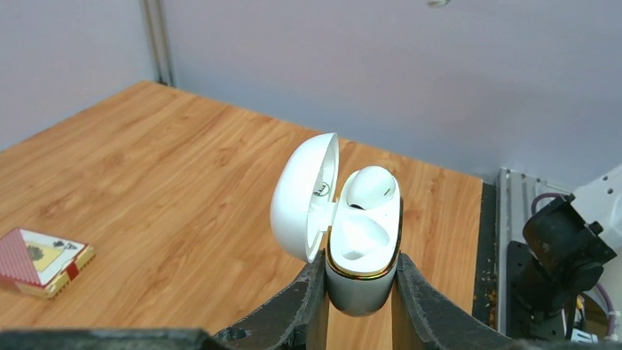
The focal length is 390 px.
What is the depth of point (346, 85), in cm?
72.9
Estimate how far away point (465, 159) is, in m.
0.756
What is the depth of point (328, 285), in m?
0.122
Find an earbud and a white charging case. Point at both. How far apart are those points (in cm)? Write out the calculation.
Earbud: at (371, 191), depth ~ 13.3 cm
White charging case: at (363, 231), depth ~ 12.3 cm
Difference across the image ~ 1.4 cm
Depth difference = 13.3 - 12.3 = 1.0 cm
Total distance = sqrt(difference across the image**2 + depth difference**2) = sqrt(1.4**2 + 1.0**2) = 1.7 cm
